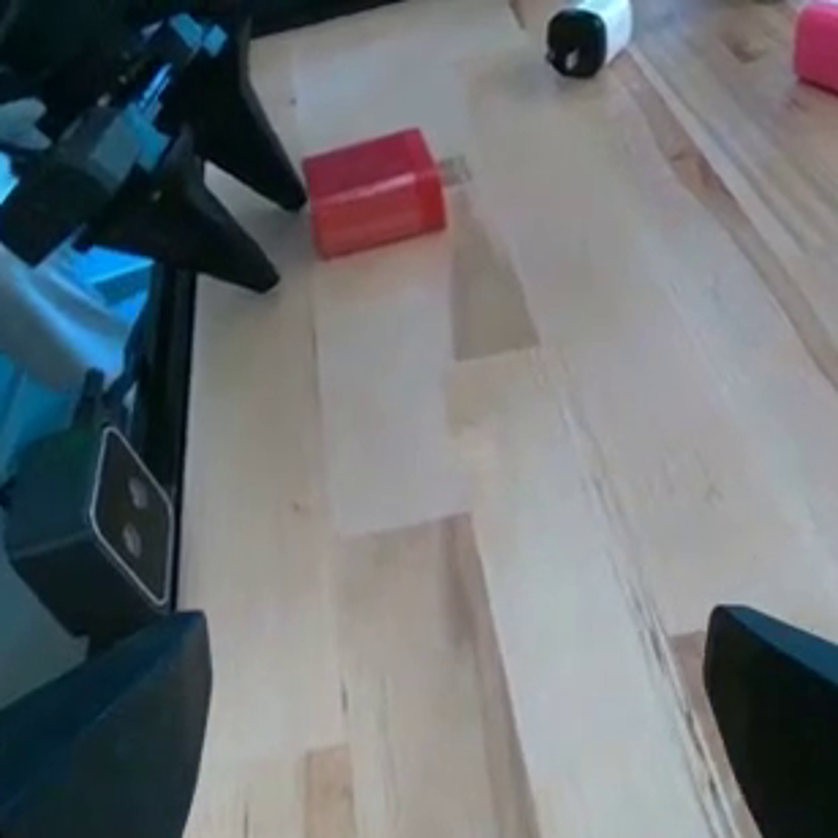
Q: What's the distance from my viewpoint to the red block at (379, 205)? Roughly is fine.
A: Approximately 37 centimetres.
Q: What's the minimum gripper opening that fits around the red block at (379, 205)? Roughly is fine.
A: Close to 5 centimetres.
